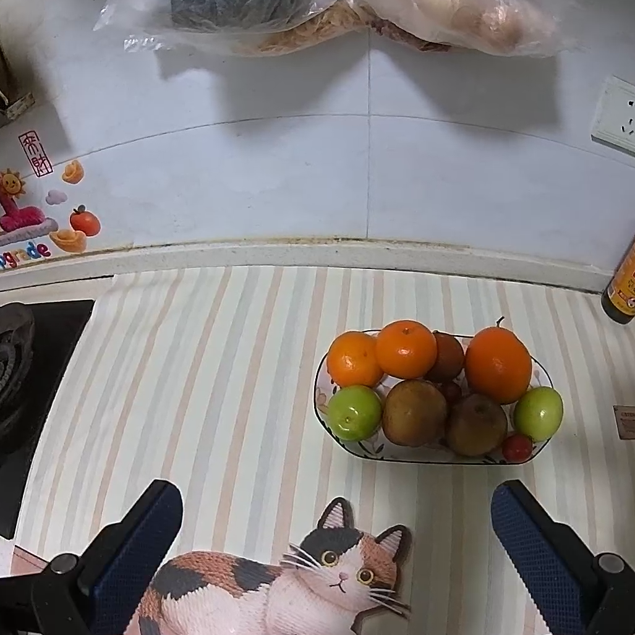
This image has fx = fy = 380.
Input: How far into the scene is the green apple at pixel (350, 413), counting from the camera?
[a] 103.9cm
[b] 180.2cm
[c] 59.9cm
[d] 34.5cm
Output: d
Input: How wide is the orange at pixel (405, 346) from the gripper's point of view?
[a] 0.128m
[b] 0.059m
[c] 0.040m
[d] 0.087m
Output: b
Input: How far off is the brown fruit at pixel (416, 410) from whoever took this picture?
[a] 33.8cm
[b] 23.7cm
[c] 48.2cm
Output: a
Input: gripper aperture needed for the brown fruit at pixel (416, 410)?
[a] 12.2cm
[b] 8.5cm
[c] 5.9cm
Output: c
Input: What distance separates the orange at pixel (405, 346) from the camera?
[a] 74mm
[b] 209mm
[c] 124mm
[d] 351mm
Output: d
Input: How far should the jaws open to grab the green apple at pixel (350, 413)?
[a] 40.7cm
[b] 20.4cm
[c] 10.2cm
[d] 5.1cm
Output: d
